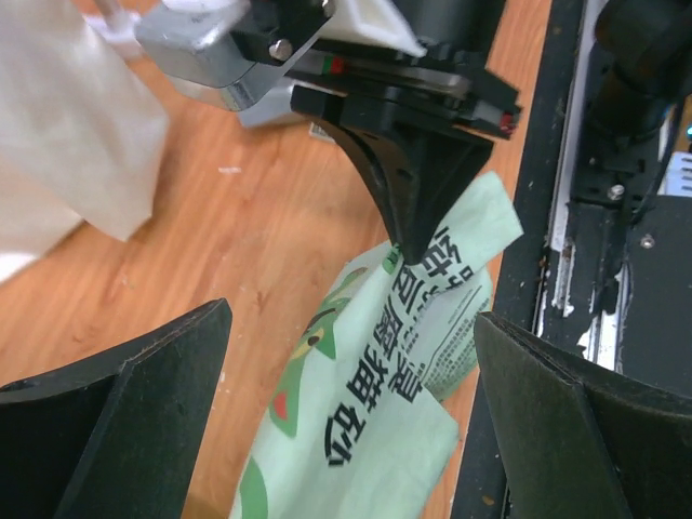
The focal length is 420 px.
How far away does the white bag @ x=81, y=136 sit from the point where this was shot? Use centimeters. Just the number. 32.1
